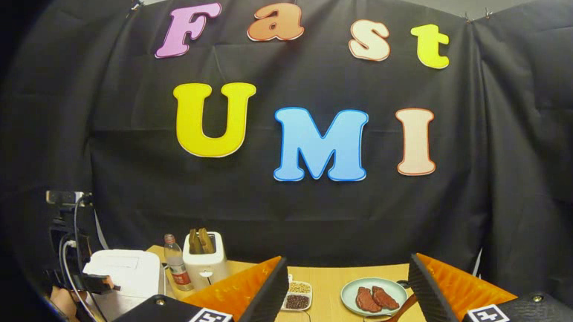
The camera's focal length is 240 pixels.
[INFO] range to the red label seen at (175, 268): 572 mm.
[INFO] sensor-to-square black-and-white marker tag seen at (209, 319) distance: 70 mm.
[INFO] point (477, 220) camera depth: 707 mm.
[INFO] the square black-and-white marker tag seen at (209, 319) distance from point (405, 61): 1085 mm.
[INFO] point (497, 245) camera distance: 582 mm.
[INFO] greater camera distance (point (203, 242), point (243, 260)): Point (243, 260).
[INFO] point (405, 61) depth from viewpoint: 843 mm.
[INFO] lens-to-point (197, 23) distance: 799 mm.
